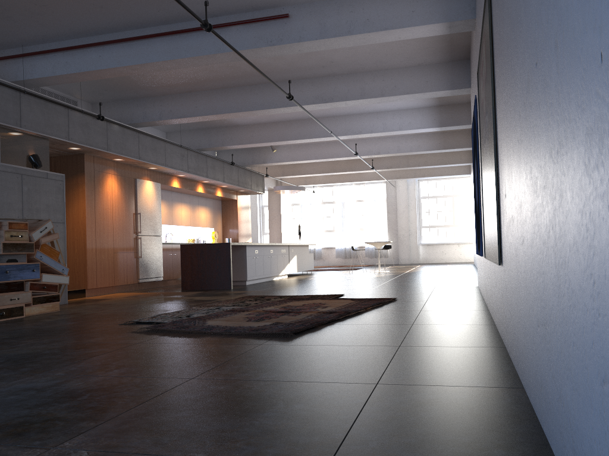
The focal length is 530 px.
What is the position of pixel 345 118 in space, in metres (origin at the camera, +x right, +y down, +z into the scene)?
(0.44, -2.91, 12.65)

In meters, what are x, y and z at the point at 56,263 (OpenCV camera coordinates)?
(-3.85, 0.34, 7.50)

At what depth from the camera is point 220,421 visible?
230 centimetres

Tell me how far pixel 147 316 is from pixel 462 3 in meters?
5.40

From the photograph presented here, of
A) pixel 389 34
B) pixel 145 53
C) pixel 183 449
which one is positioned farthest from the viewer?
pixel 145 53

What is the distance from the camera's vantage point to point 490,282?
5.40 m

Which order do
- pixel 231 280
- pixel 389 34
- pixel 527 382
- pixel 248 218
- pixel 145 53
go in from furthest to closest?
pixel 248 218
pixel 231 280
pixel 145 53
pixel 389 34
pixel 527 382

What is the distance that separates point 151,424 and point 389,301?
5.13 m

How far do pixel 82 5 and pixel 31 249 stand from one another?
3240mm

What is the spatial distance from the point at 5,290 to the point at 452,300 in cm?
580

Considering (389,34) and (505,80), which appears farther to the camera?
(389,34)

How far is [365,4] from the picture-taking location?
668 centimetres

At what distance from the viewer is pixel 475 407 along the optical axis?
238 cm

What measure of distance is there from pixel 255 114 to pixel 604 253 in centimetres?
983

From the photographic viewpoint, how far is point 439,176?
20613 mm

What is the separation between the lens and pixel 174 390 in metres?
2.85

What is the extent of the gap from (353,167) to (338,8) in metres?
11.8

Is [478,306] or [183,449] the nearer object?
[183,449]

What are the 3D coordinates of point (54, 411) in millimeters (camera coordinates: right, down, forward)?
(-1311, 831, 2536)

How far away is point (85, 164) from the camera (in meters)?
9.95

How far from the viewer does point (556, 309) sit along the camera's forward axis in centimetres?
167

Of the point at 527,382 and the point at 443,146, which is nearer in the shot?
the point at 527,382

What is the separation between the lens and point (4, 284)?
6679mm
